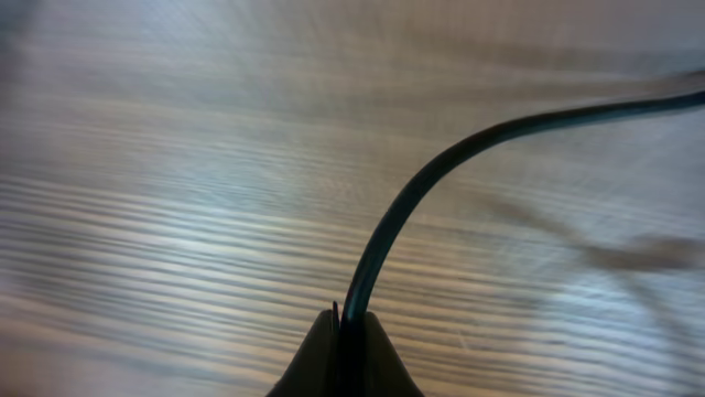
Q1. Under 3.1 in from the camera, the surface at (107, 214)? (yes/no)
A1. no

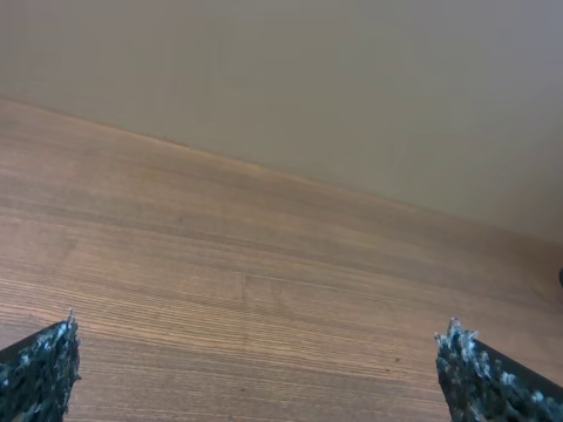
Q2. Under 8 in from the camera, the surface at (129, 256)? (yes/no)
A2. no

